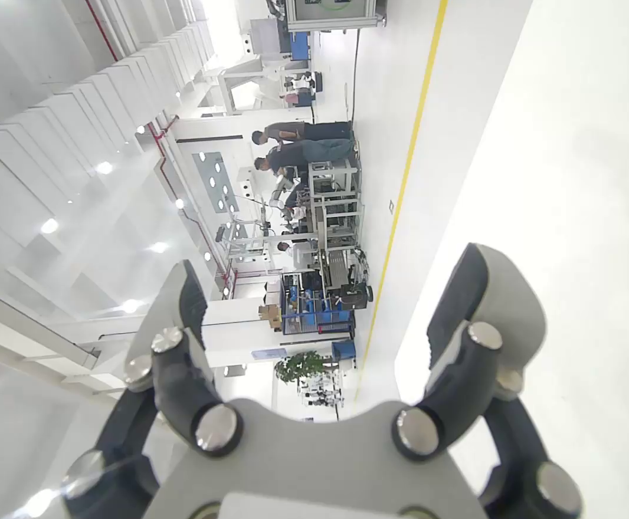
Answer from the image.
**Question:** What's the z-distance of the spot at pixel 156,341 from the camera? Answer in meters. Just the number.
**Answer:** 0.08

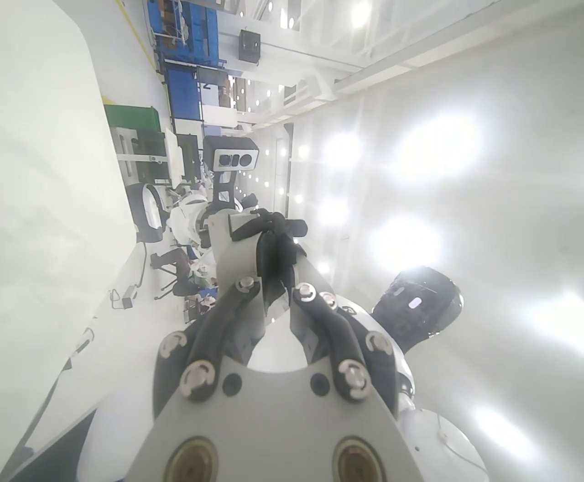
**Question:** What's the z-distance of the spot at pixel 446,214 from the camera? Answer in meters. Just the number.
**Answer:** 3.88

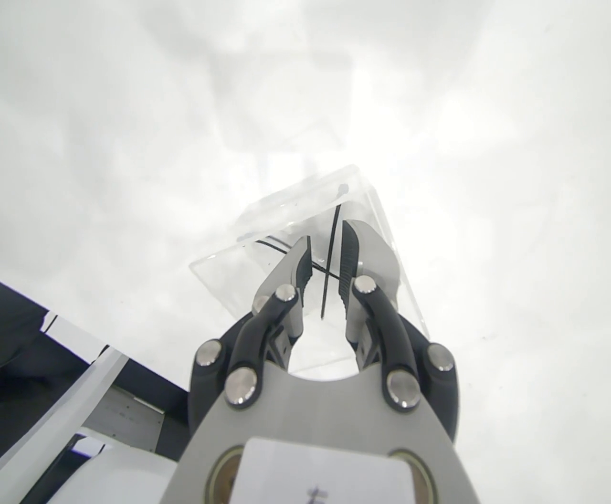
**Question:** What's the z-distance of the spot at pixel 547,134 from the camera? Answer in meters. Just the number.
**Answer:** 0.11

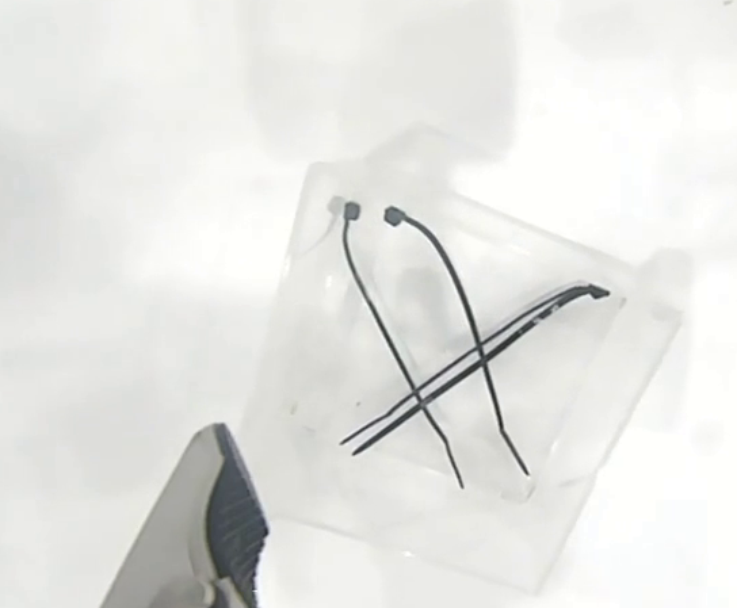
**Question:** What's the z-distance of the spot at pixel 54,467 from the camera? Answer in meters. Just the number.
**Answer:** 0.23

